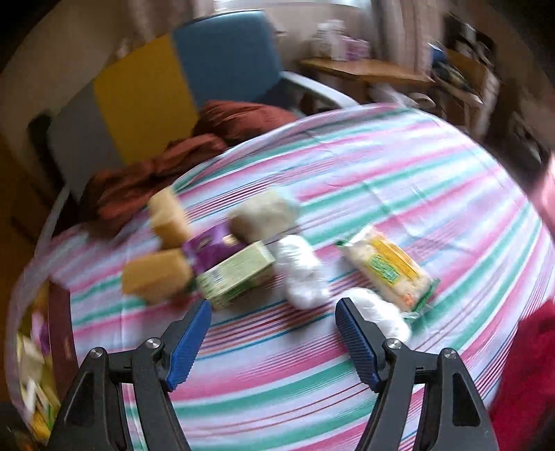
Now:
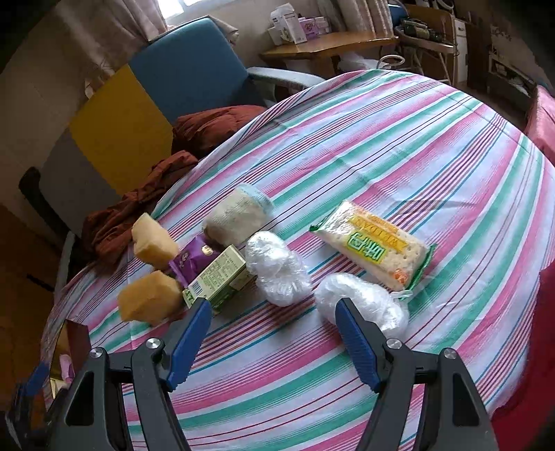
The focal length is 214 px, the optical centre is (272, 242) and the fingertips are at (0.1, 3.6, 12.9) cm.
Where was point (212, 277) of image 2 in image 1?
[235, 268]
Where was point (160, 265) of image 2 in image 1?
[172, 243]
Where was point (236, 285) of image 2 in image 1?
[256, 281]
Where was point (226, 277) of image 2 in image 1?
[250, 271]
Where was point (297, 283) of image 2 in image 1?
[319, 290]
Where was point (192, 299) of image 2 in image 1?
[208, 287]
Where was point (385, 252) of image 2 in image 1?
[399, 277]
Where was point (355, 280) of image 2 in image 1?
[375, 296]
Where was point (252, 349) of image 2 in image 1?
[261, 346]
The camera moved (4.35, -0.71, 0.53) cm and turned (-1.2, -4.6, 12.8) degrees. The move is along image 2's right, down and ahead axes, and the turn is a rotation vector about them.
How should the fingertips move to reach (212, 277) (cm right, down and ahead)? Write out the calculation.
Same point in image 1: (235, 268)
Lens distortion: small
Without the rotation = (235, 268) rotated by (1.2, 4.6, -12.8) degrees = (258, 269)
Disparity in x = 258 - 212 = 46 px
Pixels from centre = 258 - 272 = -14 px
Depth = (focal length × move right - pixels from centre × move ahead) / disparity = (214 × 4.35 - (-14) × 0.53) / 46 = (930.9 - (-7.42)) / 46 = 938.32 / 46 = 20.4 cm
Right of the camera ≈ -5.9 cm
Down from the camera ≈ 3.5 cm
From the fingertips = (right, down, depth) - fingertips = (-5.9, 3.5, 20.4) - (0.1, 3.6, 12.9) = (-6.0, -0.1, 7.5) cm
Between the fingers? no
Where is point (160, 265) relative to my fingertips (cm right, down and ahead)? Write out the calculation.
Same point in image 1: (172, 243)
Lens distortion: too large to triangulate
Estimated depth ≈ 24.4 cm
Right of the camera ≈ -14.3 cm
Down from the camera ≈ 2.9 cm
From the fingertips = (right, down, depth) - fingertips = (-14.3, 2.9, 24.4) - (0.1, 3.6, 12.9) = (-14.4, -0.7, 11.5) cm
Between the fingers? no
